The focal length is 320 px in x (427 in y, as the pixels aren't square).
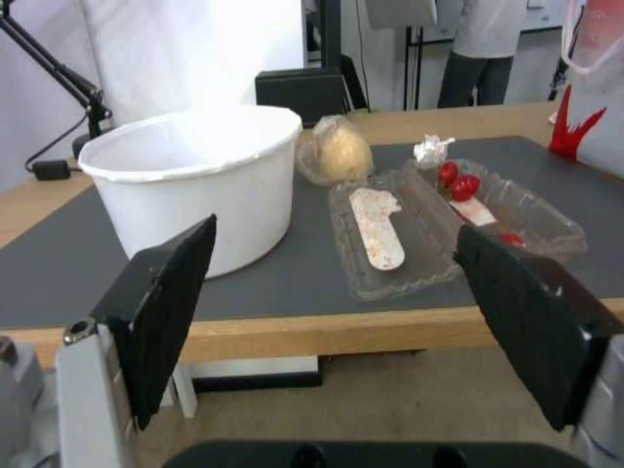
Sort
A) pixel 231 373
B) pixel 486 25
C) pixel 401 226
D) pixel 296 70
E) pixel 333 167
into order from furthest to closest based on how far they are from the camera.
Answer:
pixel 486 25, pixel 231 373, pixel 296 70, pixel 333 167, pixel 401 226

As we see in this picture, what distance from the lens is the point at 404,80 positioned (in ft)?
8.89

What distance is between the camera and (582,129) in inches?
17.80

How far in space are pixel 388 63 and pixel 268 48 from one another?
92.81 inches

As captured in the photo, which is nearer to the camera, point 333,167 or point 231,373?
point 333,167

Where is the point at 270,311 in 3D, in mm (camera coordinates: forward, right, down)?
(273, -35, 48)

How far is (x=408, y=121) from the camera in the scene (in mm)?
750

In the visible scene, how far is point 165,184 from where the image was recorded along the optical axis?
0.831 feet

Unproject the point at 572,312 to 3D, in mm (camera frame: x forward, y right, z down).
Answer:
(76, 64, 14)

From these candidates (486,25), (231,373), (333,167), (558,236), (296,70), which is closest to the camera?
(558,236)

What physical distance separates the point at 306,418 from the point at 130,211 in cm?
97.2

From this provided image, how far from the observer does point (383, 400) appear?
1139 millimetres

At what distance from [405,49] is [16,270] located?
281.8cm

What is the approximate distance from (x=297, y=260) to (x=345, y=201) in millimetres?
115

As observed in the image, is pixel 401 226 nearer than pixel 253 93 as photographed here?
Yes

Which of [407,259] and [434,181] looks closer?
[407,259]

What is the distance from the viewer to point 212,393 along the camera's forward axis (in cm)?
119.0

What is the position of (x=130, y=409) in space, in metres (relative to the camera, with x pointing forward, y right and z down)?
(0.075, -0.044, 0.031)

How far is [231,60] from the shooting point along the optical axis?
2.715ft

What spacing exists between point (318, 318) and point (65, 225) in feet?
1.21

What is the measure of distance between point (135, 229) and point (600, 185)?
0.55 m

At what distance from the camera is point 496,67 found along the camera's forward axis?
2.00 meters

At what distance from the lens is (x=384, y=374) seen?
1.22m
